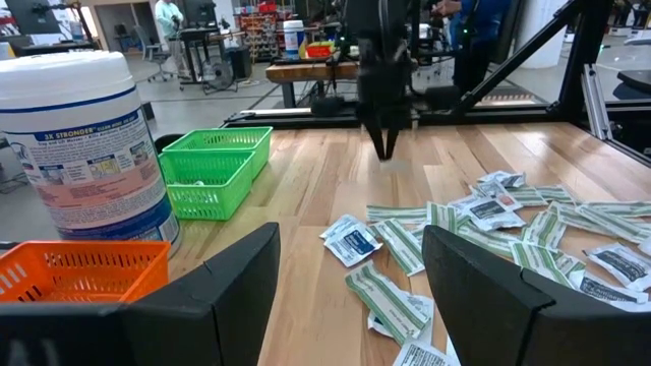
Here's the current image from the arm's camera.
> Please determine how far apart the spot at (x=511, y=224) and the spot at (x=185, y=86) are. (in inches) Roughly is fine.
Around 206 in.
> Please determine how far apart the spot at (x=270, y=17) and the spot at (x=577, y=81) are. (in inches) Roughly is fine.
Around 170 in.
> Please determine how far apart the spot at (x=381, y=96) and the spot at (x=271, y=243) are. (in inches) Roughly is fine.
Around 13 in.
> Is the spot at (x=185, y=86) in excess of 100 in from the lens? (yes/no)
Yes
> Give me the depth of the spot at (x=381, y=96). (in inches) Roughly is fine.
Looks like 16 in.
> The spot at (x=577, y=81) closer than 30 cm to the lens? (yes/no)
No
